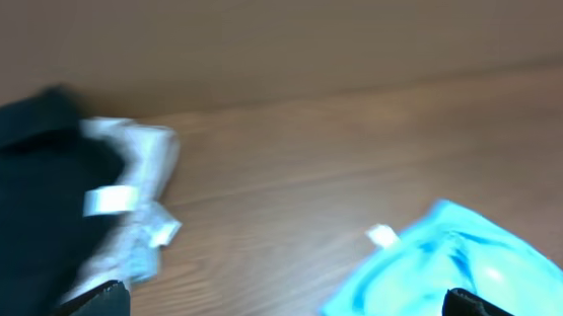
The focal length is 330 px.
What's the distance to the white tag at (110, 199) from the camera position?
33.6 centimetres
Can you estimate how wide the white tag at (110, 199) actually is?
2.7 centimetres
